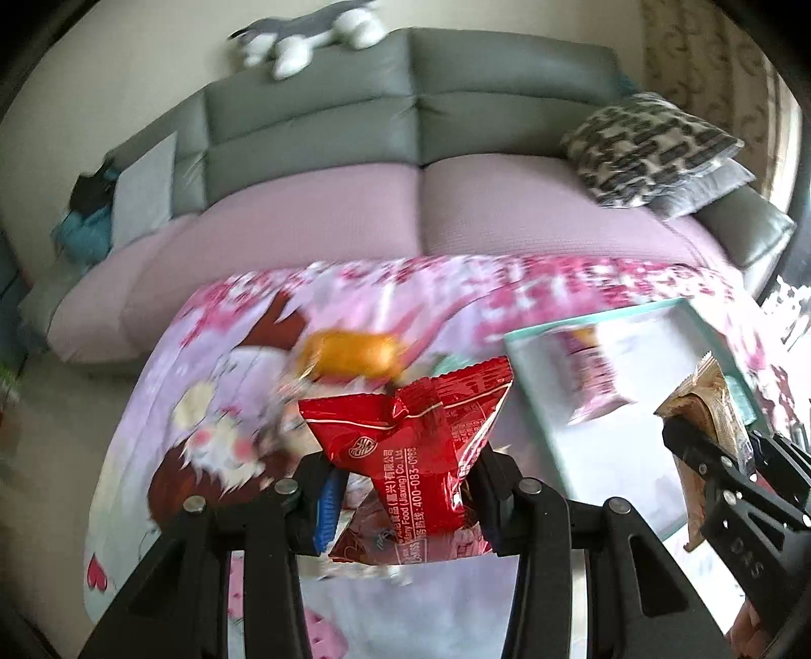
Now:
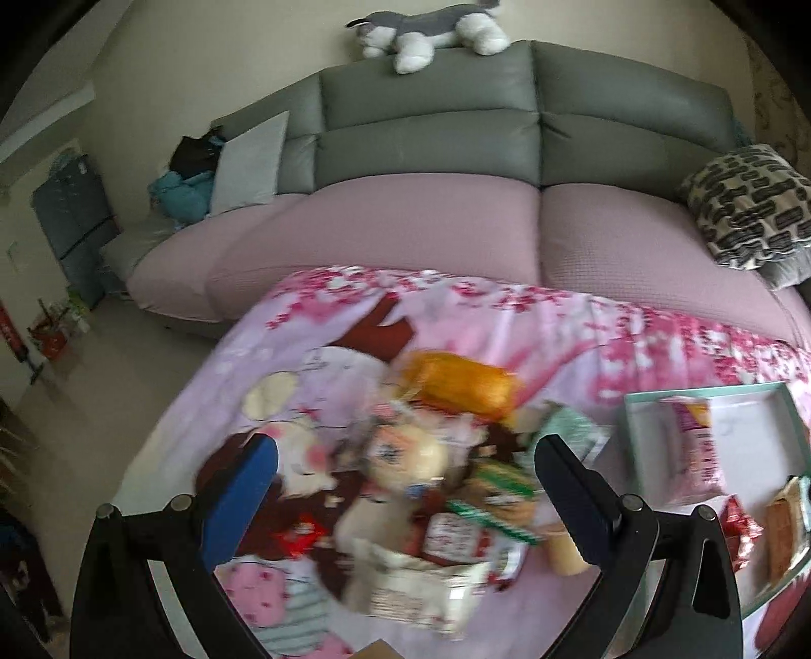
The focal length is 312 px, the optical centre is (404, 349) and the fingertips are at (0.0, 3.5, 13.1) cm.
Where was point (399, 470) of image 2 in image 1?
[308, 439]
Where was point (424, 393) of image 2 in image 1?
[320, 368]
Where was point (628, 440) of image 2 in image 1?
[516, 373]
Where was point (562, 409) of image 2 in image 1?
[448, 358]
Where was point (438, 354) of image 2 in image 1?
[327, 332]
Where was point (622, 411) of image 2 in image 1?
[506, 348]
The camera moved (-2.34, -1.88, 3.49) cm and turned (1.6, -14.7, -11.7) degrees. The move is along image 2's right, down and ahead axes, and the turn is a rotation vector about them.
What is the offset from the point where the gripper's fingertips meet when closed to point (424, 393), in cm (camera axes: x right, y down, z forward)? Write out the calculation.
Same point in image 1: (320, 368)
Lens distortion: small
With the camera's turn undone = (320, 368) rotated by (-1.6, 14.7, 11.7) degrees = (399, 367)
Disparity in y = 367 - 393 = -26 px
Pixels from centre = 367 - 349 = 18 px
Depth = (focal length * move down - pixels from centre * move ahead) / disparity = (312 * (-1.88) - 18 * 3.49) / (-26) = (-586.56 - 62.82) / (-26) = -649.38 / (-26) = 25.0 cm
Right of the camera = (x - centre x) * depth / focal length = (424 - 404) * 25.0 / 312 = 1.6 cm
Down from the camera = (y - centre y) * depth / focal length = (393 - 349) * 25.0 / 312 = 3.5 cm
From the fingertips = (right, down, depth) - fingertips = (1.6, 3.5, 25.0) - (0.0, 3.5, 13.1) = (1.6, 0.0, 11.9) cm
Between the fingers? no
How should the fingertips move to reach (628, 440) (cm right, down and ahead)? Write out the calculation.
Same point in image 1: (516, 373)
Lens distortion: too large to triangulate
Estimated depth ~ 19.7 cm
Right of the camera ~ 18.2 cm
Down from the camera ~ 7.4 cm
From the fingertips = (right, down, depth) - fingertips = (18.2, 7.4, 19.7) - (0.0, 3.5, 13.1) = (18.2, 3.9, 6.6) cm
Between the fingers? no
